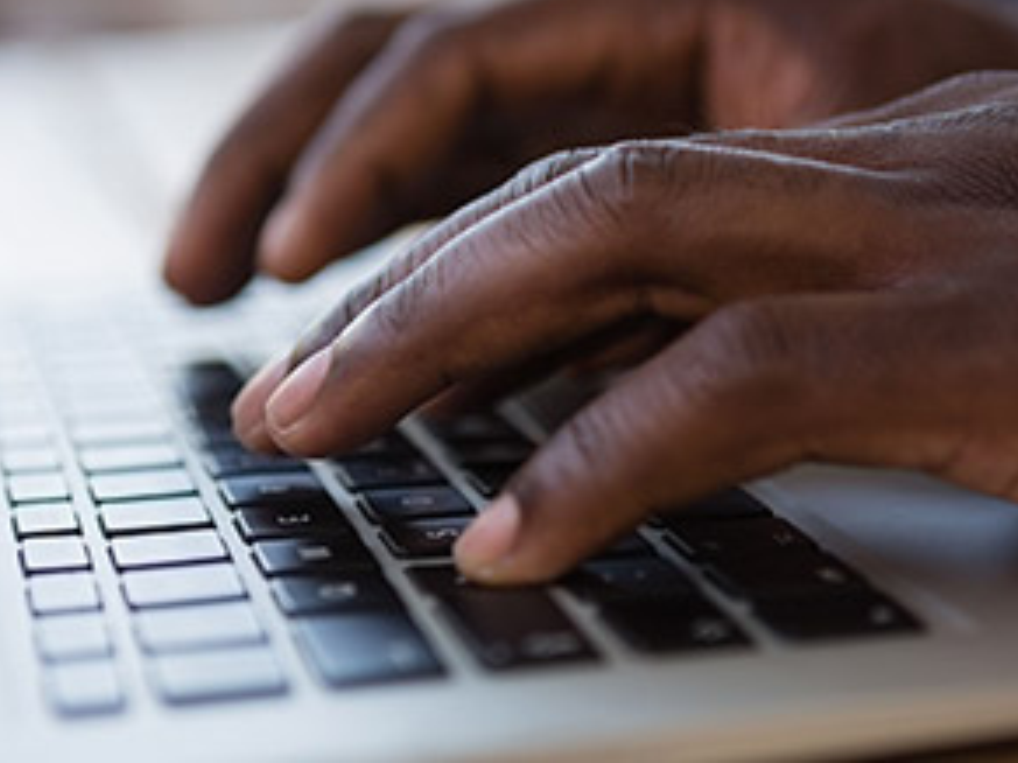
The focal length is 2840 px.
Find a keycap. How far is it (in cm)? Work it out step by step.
Pixel: (505, 621)
Edges: (411, 575), (592, 659)
Span in pixels = sqrt((592 - 411)**2 + (659 - 575)**2) = 200 px
Physical span ~ 2.2 cm
Distance = focal length * physical span / span in pixels = 2840 * 2.2 / 200 = 31.2 cm
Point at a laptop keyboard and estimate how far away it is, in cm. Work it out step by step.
Pixel: (337, 544)
Edges: (8, 495), (918, 628)
Span in pixels = sqrt((918 - 8)**2 + (628 - 495)**2) = 920 px
Physical span ~ 11.1 cm
Distance = focal length * physical span / span in pixels = 2840 * 11.1 / 920 = 34.3 cm
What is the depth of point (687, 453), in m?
0.33
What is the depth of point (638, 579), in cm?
33.1
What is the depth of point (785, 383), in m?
0.32
